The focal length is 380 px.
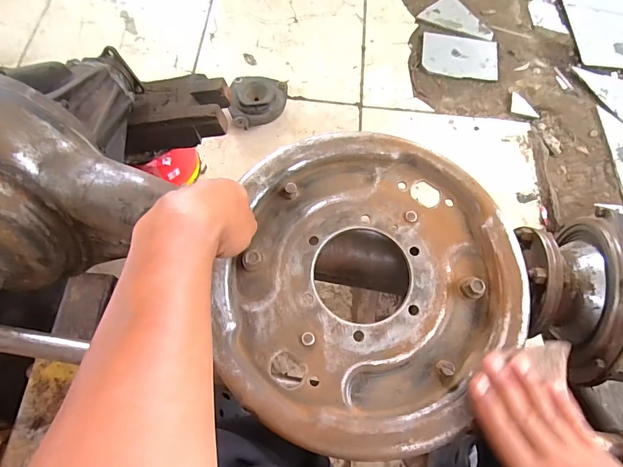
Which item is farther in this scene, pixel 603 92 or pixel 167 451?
pixel 603 92

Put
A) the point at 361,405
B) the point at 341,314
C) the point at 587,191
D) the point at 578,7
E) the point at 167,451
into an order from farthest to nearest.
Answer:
the point at 578,7 → the point at 587,191 → the point at 341,314 → the point at 361,405 → the point at 167,451

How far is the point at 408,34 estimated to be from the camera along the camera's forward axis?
3.196ft

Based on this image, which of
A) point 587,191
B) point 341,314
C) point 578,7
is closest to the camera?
point 341,314

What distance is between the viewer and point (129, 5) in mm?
966

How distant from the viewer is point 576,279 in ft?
1.314

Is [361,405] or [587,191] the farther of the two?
[587,191]

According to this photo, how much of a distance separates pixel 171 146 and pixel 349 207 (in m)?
0.387

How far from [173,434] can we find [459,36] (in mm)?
1099

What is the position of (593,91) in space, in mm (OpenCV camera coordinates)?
(679, -342, 916)

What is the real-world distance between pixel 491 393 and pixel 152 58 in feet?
3.139

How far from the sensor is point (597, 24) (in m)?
1.017

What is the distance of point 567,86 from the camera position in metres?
0.940

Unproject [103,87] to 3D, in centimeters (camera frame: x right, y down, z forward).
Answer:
(-28.5, -20.0, 52.2)

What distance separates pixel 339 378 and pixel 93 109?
0.455 meters

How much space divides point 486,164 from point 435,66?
0.284 m

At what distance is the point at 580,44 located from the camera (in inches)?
39.29

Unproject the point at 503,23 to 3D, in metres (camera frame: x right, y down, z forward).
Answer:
(0.515, -0.562, 1.021)

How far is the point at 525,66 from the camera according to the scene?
957 mm

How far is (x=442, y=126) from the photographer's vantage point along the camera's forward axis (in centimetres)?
87.4

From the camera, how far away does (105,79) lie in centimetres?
52.8

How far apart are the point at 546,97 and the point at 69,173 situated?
1.018m

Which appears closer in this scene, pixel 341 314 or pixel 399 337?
pixel 399 337
